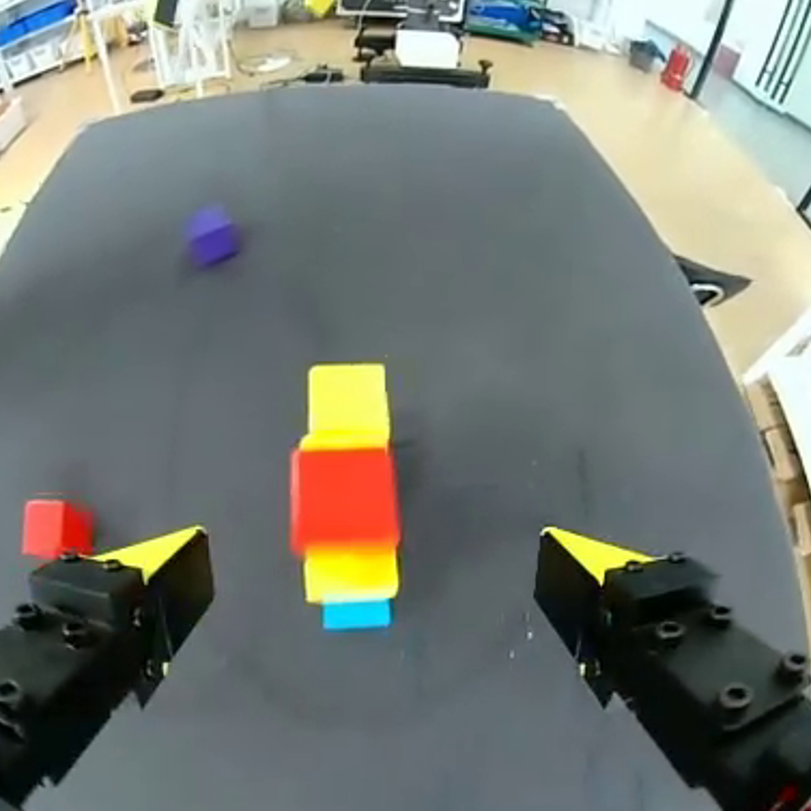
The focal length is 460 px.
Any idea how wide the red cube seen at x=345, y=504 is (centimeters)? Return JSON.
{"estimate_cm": 3.0}
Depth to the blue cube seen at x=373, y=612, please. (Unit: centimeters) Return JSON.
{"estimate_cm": 18.7}
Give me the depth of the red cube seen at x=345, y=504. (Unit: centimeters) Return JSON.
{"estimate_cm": 12.5}
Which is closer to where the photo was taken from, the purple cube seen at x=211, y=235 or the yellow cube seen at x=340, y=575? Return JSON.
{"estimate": "yellow cube"}
